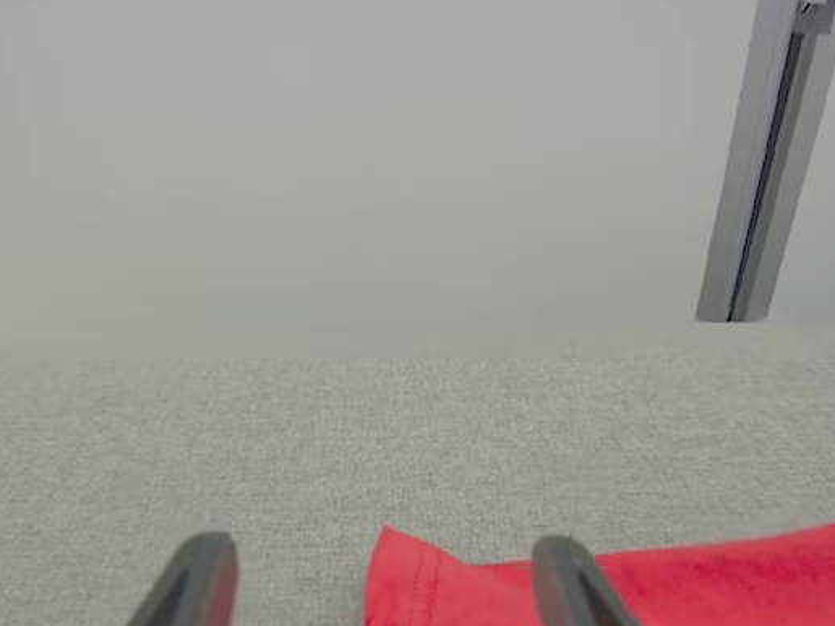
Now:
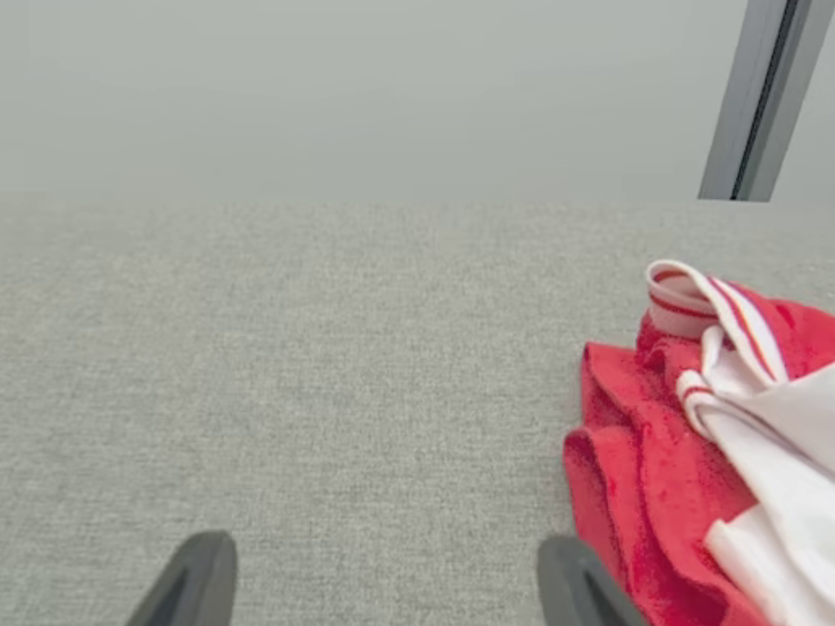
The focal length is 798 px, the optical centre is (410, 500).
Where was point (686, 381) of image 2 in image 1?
moved
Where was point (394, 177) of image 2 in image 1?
[400, 297]
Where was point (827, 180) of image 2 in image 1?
[826, 279]
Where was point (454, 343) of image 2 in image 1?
[471, 517]
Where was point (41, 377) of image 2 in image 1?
[56, 574]
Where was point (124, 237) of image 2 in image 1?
[137, 404]
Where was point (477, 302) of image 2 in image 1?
[491, 467]
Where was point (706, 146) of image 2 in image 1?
[704, 254]
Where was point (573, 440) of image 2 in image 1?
out of view
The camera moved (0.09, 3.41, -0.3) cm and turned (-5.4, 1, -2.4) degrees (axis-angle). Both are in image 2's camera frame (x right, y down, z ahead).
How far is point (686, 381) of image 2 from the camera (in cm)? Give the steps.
Same point in image 1: it moved, so can't triangulate
Depth ≈ 19.1 cm
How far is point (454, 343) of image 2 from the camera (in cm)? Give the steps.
Same point in image 1: (471, 517)
Lens distortion: small
Without the rotation = (471, 517) rotated by (5.4, -1, 2.4) degrees = (458, 444)
Shift in y = 444 − 343 = 101 px
Pixels from centre = 444 − 500 = -56 px
Depth = (focal length × move down − pixels from centre × move ahead) ÷ shift = (798 × 3.41 − (-56) × (-0.3)) ÷ 101 = (2721.18 − 16.8) ÷ 101 = 2704.38 ÷ 101 = 26.8 cm
